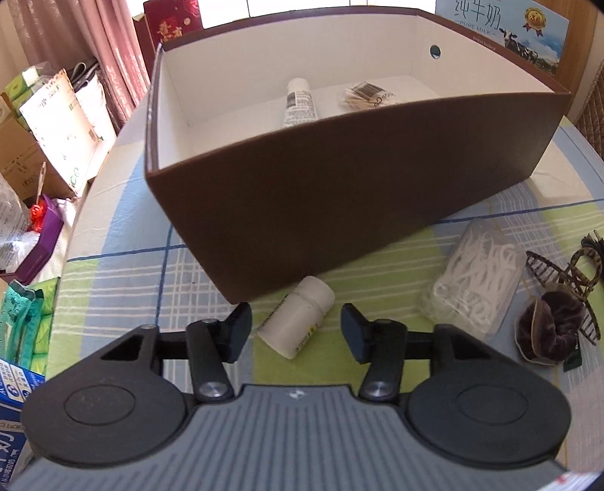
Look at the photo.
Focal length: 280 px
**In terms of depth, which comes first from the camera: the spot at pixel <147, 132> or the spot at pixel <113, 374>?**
Between the spot at pixel <147, 132> and the spot at pixel <113, 374>, the one more in the foreground is the spot at pixel <113, 374>.

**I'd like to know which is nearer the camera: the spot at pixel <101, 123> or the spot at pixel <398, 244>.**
In this photo, of the spot at pixel <101, 123> and the spot at pixel <398, 244>, the one closer to the camera is the spot at pixel <398, 244>.

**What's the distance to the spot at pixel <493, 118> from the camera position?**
From the lens, the spot at pixel <493, 118> is about 124 mm away.

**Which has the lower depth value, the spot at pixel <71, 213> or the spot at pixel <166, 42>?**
Out of the spot at pixel <71, 213> and the spot at pixel <166, 42>, closest to the camera is the spot at pixel <166, 42>.

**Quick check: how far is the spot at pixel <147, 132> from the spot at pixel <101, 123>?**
Measured point to point, the spot at pixel <147, 132> and the spot at pixel <101, 123> are 1352 mm apart.

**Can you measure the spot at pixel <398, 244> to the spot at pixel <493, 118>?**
The vector from the spot at pixel <398, 244> to the spot at pixel <493, 118> has a length of 117 mm.

